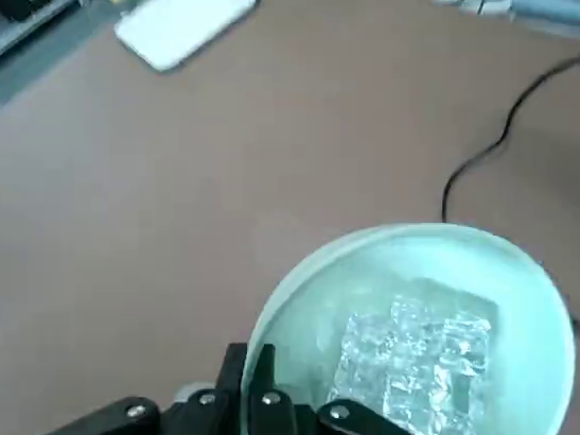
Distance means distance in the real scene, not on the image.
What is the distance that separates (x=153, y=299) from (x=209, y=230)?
104 mm

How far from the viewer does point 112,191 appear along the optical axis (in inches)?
23.80

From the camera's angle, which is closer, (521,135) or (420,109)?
(521,135)

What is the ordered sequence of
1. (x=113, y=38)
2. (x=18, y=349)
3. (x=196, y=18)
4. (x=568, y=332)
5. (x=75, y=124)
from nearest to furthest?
(x=568, y=332) < (x=18, y=349) < (x=75, y=124) < (x=196, y=18) < (x=113, y=38)

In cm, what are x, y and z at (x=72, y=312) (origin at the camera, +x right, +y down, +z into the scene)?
(-27.1, 11.8, 49.5)

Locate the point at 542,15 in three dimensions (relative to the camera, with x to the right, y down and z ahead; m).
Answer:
(0.313, -0.250, 0.529)

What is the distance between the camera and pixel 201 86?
2.257ft

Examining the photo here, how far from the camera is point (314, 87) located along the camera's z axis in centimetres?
59.1

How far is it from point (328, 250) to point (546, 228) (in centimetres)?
31.5

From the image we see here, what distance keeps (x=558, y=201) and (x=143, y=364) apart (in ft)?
1.435

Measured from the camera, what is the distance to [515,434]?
156 mm

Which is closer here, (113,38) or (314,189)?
(314,189)

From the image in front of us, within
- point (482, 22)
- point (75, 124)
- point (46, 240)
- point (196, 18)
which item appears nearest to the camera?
point (482, 22)

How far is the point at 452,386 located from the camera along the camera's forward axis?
17.3cm

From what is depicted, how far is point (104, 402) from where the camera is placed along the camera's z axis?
0.411m

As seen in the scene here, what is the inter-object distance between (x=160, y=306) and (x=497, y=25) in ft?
1.793

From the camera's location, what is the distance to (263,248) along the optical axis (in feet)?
1.508

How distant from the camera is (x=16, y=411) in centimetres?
43.9

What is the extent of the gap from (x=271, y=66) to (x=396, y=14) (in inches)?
7.86

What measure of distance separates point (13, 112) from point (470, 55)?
0.899 m

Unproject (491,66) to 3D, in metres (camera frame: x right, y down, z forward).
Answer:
(0.241, -0.181, 0.507)

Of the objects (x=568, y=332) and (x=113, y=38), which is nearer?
(x=568, y=332)

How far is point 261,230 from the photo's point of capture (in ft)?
1.557
